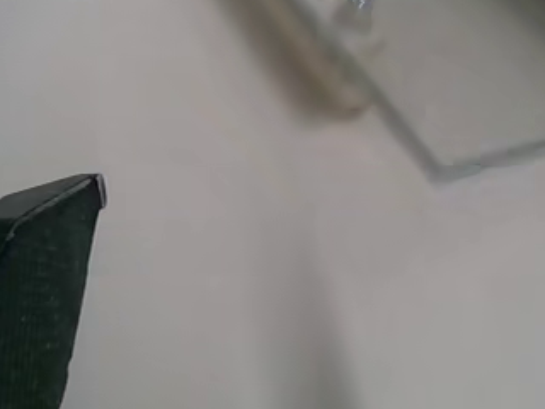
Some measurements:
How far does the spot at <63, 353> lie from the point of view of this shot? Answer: 0.09 metres.
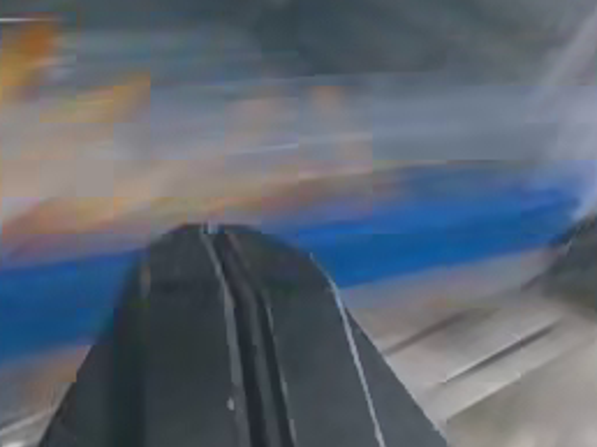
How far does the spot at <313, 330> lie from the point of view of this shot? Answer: 0.08 metres.
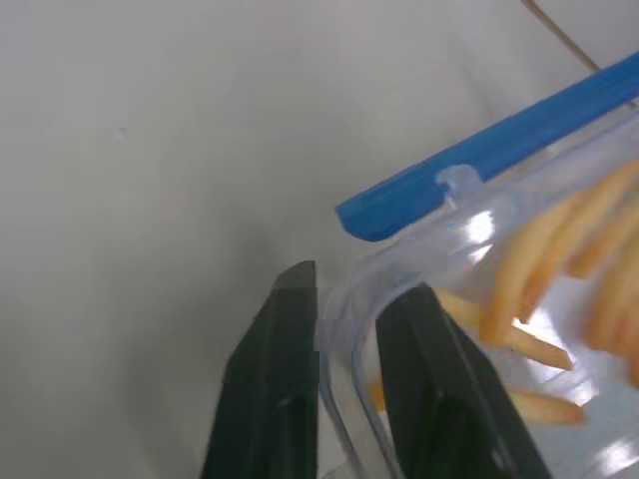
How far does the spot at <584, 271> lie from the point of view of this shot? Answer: 0.14 metres.
